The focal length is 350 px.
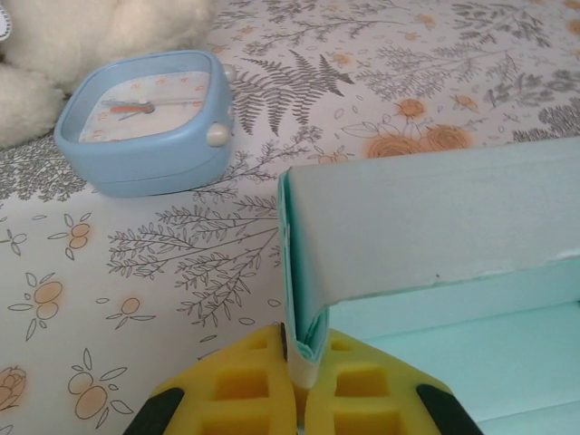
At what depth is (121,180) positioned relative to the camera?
0.189 metres

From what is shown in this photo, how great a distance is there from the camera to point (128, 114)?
0.204m

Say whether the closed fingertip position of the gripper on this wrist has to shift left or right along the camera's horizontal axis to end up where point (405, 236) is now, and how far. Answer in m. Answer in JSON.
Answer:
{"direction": "right", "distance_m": 0.019}

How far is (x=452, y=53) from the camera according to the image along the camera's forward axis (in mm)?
311

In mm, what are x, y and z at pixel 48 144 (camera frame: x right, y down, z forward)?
(-164, -49, 235)

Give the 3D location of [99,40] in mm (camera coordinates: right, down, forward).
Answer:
(-123, -113, 222)

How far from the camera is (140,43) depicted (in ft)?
0.757

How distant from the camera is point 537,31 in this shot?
0.339m

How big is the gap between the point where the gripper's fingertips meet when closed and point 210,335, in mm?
83

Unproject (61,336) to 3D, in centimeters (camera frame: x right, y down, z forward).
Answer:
(-10.7, 5.5, 16.1)

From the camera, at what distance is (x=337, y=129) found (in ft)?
0.818

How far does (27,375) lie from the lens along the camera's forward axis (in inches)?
5.96

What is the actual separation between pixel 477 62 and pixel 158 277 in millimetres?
309

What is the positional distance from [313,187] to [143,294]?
134 mm

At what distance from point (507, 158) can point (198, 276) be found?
147 mm

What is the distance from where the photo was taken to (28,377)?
0.151 m

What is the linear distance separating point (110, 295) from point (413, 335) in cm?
14.4

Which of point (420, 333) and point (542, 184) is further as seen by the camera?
point (420, 333)

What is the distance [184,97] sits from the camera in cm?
20.9

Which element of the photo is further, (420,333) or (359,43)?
(359,43)

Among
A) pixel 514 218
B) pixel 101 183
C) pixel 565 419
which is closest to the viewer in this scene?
pixel 514 218

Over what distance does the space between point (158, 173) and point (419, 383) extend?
16.3cm

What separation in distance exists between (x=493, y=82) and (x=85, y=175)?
0.306 m

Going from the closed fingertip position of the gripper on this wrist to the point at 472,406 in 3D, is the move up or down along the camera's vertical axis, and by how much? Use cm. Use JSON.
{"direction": "down", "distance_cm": 4.1}

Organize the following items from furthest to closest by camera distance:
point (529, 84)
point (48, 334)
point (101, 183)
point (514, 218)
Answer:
point (529, 84), point (101, 183), point (48, 334), point (514, 218)

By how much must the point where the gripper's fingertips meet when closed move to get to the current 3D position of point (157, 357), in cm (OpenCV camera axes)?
(-6.3, 2.8, 6.3)

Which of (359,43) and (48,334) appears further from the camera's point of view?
(359,43)
